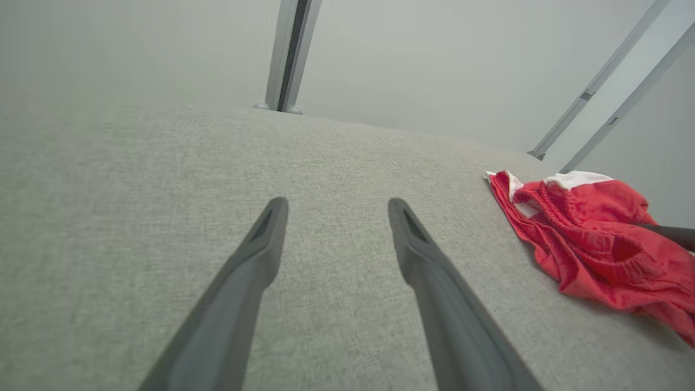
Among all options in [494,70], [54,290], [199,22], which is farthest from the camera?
[494,70]

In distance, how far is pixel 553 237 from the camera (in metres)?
0.217

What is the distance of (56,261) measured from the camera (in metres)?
0.105

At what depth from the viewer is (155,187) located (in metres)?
0.153

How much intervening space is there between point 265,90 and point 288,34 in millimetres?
118

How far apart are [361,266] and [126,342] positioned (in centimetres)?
10.9

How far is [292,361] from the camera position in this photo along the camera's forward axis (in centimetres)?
10.7

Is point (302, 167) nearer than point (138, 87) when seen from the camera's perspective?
Yes

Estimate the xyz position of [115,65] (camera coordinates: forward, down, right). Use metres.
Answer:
(0.428, -0.205, -0.391)

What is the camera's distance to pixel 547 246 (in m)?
0.216

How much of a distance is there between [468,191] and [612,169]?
3.851 ft

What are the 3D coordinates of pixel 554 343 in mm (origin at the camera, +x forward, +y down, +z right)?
(159, 97, 129)

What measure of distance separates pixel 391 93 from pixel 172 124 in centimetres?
55.6

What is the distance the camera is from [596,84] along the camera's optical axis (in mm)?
895

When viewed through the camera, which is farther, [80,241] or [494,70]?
[494,70]

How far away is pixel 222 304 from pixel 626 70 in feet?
4.418

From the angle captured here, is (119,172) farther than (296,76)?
No

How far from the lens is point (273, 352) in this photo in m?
0.107

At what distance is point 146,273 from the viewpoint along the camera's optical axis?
0.114m

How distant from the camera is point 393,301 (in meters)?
0.144

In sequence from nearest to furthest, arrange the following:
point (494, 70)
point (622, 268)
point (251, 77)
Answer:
point (622, 268) → point (251, 77) → point (494, 70)

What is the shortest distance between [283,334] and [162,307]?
0.051 metres

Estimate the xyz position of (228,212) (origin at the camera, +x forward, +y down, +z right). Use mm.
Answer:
(154, 15, -69)
